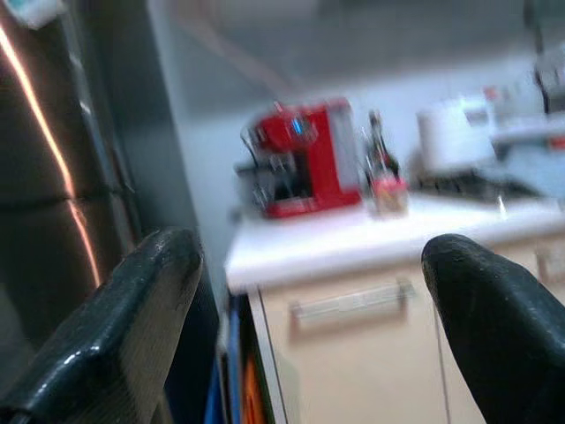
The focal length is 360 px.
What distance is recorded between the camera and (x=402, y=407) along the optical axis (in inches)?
24.45

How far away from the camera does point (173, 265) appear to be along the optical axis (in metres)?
0.081

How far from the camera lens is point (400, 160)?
1125 millimetres

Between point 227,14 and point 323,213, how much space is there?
634mm

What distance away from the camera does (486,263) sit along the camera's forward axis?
7.6 cm

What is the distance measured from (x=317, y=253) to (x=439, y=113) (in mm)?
564

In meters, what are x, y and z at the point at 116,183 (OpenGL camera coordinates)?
(-0.245, 0.046, -0.529)

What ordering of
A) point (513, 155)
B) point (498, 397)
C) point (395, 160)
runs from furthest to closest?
point (395, 160) → point (513, 155) → point (498, 397)

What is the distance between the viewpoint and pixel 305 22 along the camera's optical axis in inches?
40.71

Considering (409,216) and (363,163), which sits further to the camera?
(363,163)

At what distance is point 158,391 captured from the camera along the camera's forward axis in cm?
7.6

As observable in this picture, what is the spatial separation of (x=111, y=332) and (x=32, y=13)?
1.900 ft

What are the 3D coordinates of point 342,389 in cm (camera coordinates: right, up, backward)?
(10.2, -29.8, -60.5)

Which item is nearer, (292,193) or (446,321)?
(446,321)

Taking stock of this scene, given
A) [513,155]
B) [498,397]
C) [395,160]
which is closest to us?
[498,397]

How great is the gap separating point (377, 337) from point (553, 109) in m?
0.900

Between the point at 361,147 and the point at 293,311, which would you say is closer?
the point at 293,311

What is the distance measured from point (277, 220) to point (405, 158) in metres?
0.494

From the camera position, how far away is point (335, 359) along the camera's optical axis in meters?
0.595

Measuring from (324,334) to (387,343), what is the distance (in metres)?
0.111

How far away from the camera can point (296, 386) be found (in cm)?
59.7

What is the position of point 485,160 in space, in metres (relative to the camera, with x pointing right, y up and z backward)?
(0.503, 0.134, -0.880)

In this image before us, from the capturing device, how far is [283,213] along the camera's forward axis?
0.897 metres
